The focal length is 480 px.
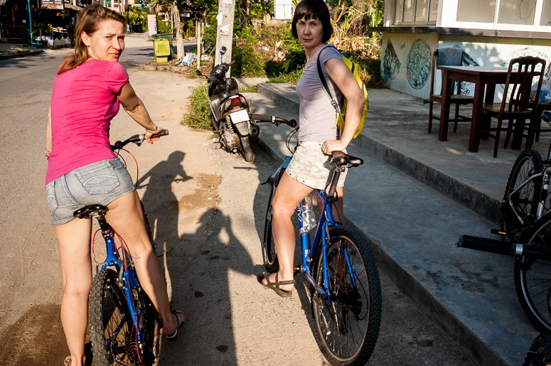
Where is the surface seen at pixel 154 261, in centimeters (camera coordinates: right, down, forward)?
(-67, 44, 269)

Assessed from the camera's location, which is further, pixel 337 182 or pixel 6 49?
pixel 6 49

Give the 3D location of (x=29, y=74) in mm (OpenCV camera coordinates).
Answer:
(-7945, -3496, 15830)

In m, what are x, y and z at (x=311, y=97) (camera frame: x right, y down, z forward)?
(0.21, -0.49, 2.78)

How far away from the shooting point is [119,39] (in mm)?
2458

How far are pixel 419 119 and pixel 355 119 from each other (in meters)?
5.56

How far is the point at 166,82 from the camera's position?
14.9 m

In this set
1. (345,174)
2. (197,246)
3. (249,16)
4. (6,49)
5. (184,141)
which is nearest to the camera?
(345,174)

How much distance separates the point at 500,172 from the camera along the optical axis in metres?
4.90

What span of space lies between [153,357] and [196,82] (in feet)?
43.9

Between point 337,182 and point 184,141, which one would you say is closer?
point 337,182

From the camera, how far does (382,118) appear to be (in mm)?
7869

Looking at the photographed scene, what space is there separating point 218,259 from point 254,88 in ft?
30.9

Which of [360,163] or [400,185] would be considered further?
[400,185]

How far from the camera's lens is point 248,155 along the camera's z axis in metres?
6.67

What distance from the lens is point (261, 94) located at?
12.3m

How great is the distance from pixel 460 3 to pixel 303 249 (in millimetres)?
8221

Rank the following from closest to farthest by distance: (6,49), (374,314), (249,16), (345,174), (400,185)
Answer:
(374,314) < (345,174) < (400,185) < (249,16) < (6,49)

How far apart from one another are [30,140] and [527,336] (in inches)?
293

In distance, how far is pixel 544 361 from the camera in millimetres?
1895

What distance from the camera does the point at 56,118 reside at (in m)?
2.33

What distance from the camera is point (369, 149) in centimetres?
644

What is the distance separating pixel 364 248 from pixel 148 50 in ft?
91.4
